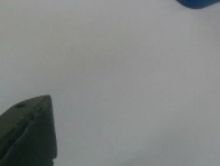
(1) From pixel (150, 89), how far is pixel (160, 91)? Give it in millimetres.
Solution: 7 mm
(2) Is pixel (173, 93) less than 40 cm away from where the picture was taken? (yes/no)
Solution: yes
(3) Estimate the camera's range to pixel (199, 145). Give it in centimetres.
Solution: 15.9 cm
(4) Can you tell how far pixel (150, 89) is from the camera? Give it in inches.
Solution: 7.3 in
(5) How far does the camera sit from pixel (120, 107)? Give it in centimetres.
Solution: 17.5 cm
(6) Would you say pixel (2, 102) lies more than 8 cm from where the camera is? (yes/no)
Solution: yes
